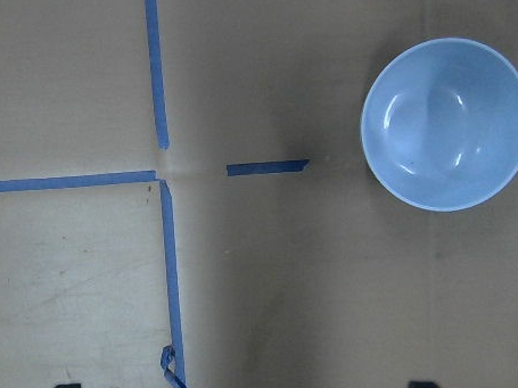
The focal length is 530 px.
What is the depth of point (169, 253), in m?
0.482
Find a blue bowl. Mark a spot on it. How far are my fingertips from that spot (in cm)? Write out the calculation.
Where the fingertips would meet: pixel (247, 387), depth ≈ 16.0 cm
Blue bowl: pixel (447, 110), depth ≈ 45.8 cm
Forward = object depth - fingertip depth = 45.8 - 16.0 = 29.8 cm
Right of the fingertips ≈ 19.6 cm
Down from the fingertips ≈ -13.3 cm
Straight-line distance = √(forward² + right² + down²) = √(29.8² + 19.6² + (-13.3)²) = 38.1 cm
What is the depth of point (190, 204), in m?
0.477
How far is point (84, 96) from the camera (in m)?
0.467
